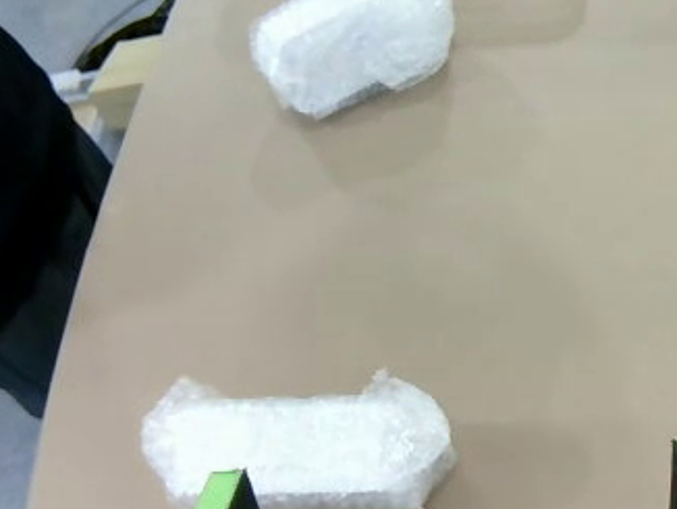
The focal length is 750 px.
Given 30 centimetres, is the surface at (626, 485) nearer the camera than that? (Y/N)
N
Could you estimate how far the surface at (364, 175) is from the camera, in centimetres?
56.4 centimetres
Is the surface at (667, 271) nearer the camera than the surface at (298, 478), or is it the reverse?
the surface at (298, 478)
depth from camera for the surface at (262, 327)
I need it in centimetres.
52.2 centimetres
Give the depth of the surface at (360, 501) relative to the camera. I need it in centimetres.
38.5 centimetres
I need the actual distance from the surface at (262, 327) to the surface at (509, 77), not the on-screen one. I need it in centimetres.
27.3 centimetres
